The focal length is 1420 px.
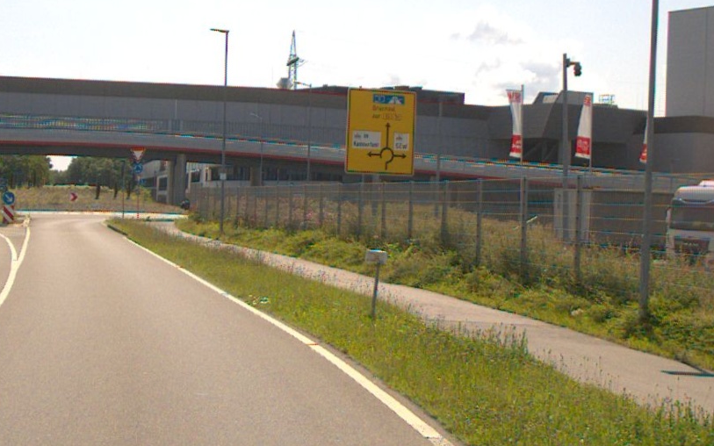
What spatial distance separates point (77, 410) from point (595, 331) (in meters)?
10.5

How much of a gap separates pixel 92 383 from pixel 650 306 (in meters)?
9.21

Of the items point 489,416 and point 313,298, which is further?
point 313,298

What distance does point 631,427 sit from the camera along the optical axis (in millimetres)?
9237

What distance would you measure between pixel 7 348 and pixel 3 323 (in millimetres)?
2853

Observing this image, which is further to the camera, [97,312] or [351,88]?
[351,88]

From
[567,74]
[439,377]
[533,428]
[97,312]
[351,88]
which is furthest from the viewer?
[351,88]

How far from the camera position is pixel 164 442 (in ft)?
29.0

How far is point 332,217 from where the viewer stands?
41227 mm

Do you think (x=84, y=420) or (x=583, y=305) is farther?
(x=583, y=305)

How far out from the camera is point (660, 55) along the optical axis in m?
18.6

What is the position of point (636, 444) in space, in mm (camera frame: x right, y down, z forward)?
(1659, 1264, 8728)

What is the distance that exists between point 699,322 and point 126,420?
9.27 m

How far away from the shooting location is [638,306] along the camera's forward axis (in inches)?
744

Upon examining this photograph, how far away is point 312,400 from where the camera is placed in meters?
10.8

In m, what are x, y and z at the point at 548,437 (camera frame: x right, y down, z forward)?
(1.15, 1.25, 8.82)

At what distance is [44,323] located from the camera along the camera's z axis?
17.0m

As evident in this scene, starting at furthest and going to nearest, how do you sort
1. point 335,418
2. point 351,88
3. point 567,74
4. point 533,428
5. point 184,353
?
point 351,88
point 567,74
point 184,353
point 335,418
point 533,428

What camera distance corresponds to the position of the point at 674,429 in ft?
29.5

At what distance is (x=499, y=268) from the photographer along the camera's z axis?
87.1 ft

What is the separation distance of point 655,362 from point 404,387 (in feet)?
16.1

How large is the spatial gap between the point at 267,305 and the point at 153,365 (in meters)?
7.12

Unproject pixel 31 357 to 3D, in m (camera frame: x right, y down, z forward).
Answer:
(-3.10, 1.23, 13.30)
